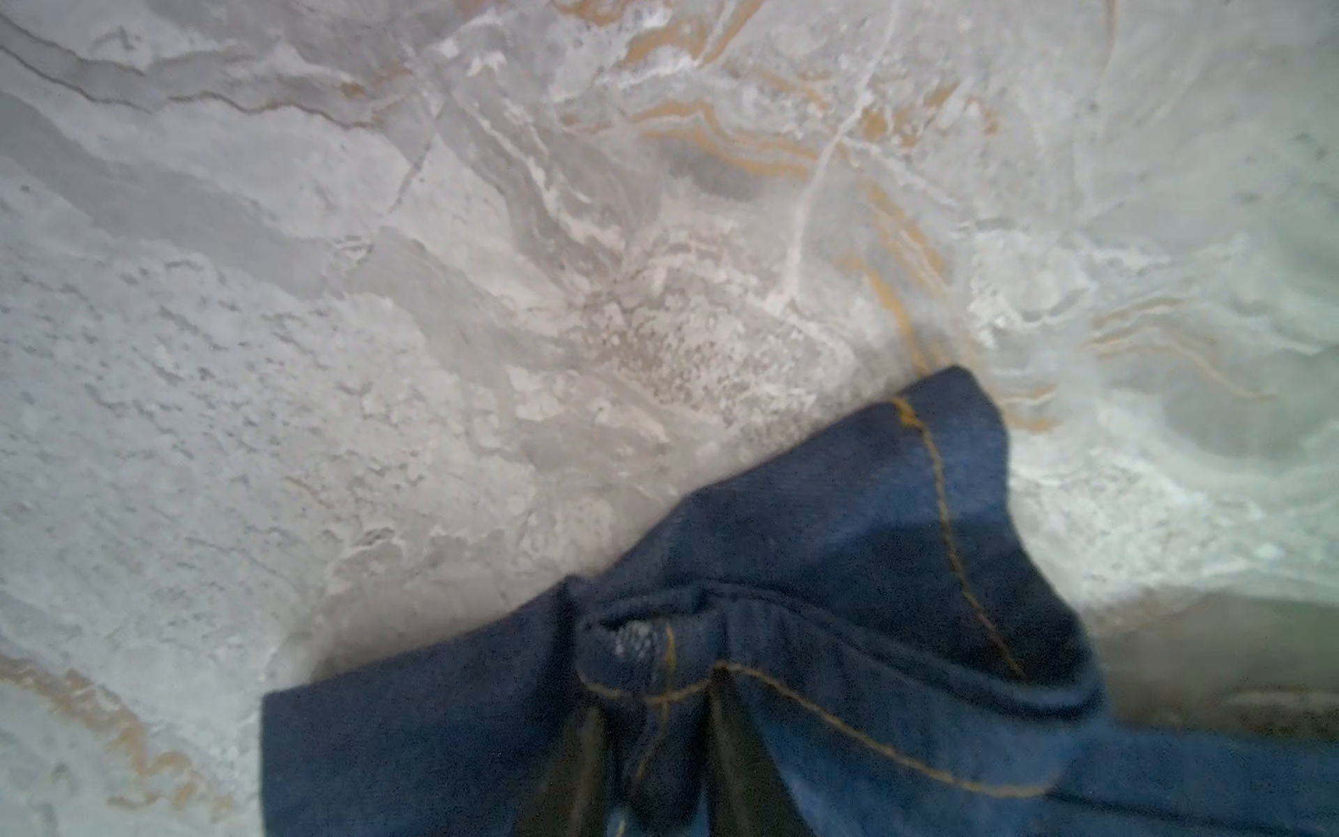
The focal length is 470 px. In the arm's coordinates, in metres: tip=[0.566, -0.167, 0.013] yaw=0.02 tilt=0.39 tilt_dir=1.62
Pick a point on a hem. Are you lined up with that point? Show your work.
Hem: pixel (893, 653)
Spot straight below the gripper: (651, 703)
Gap right in the picture ~ 0.045 m
Gap up in the picture ~ 0.012 m
Picture right, in the arm's axes = (cos(yaw), sin(yaw)) = (cos(0.02), sin(0.02)) = (1.000, 0.020)
Picture up, in the arm's axes = (-sin(yaw), cos(yaw)) = (-0.020, 1.000)
Move = gap right * picture right + gap up * picture up = 0.045 * (1.000, 0.020) + 0.012 * (-0.020, 1.000) = (0.045, 0.013) m
Goal = tip + move = (0.566, -0.167) + (0.045, 0.013) = (0.611, -0.154) m
Distance to move = sqrt(0.045**2 + 0.013**2) = 0.047 m
Lined up (within 0.02 m)? 0.047 >= 0.02, so no
